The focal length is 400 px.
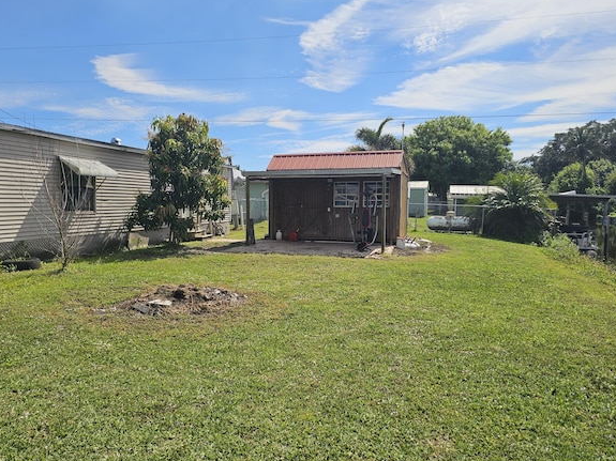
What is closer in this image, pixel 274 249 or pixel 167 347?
pixel 167 347

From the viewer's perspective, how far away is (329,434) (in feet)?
9.24

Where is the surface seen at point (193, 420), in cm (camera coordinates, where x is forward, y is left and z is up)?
(293, 84, -139)

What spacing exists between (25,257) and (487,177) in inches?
1519

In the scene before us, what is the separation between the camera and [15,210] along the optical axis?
8695 mm

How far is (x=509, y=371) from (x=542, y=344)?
3.02 feet

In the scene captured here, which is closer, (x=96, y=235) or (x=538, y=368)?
(x=538, y=368)

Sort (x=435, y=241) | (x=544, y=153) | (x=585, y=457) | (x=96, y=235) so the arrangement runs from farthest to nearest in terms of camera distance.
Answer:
(x=544, y=153)
(x=435, y=241)
(x=96, y=235)
(x=585, y=457)

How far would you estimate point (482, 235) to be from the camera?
17.2 m

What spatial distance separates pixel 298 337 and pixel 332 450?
191 centimetres

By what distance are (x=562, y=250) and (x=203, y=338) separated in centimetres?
1361

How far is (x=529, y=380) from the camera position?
11.9 feet

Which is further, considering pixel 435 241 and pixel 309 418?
pixel 435 241

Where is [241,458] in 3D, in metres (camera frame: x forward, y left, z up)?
(2.57, 0.42, -1.45)

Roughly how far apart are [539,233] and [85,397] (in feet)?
56.8

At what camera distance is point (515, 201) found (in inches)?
660

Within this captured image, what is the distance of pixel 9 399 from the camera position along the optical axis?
3160mm

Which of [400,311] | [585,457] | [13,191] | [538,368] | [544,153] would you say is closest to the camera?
[585,457]

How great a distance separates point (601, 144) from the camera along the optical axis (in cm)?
4839

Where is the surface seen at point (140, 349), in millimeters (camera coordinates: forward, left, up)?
(4169, 1737, -1234)

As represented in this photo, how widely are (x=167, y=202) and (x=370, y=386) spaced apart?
359 inches

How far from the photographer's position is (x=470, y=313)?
5.49m

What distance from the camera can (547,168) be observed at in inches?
2143
